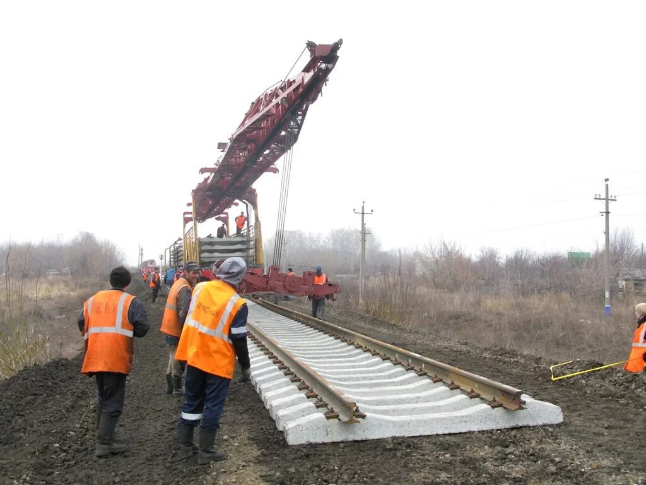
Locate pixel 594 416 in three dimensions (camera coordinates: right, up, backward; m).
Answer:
(2.56, -1.64, -4.64)

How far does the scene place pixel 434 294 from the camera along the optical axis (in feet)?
79.7

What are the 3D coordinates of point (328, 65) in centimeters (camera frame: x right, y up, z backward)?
(10, 318, -887)

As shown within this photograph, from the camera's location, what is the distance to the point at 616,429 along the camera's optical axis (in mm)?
4242

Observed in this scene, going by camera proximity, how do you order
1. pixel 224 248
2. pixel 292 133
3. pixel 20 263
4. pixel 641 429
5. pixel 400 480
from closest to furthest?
1. pixel 400 480
2. pixel 641 429
3. pixel 20 263
4. pixel 292 133
5. pixel 224 248

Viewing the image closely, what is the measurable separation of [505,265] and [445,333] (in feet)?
113

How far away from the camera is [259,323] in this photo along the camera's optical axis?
35.7 ft

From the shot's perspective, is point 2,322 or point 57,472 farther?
point 2,322

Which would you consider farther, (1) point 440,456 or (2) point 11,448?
(2) point 11,448

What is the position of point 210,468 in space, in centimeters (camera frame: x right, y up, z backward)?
(-80, -160, -349)

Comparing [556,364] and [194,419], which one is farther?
[556,364]

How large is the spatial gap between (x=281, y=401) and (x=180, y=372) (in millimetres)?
1788

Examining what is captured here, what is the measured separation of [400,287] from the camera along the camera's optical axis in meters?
15.8

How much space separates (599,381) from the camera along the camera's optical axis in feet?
19.3

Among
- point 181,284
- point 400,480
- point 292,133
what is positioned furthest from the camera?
point 292,133

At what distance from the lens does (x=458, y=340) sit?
38.0ft

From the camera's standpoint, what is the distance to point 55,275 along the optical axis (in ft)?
93.5

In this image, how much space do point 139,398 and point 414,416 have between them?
342cm

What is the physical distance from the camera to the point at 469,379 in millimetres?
4895

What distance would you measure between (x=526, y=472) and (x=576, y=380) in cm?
327

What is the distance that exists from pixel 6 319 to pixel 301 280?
19.6 feet

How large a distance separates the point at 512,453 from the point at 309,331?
632cm

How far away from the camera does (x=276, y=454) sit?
370cm
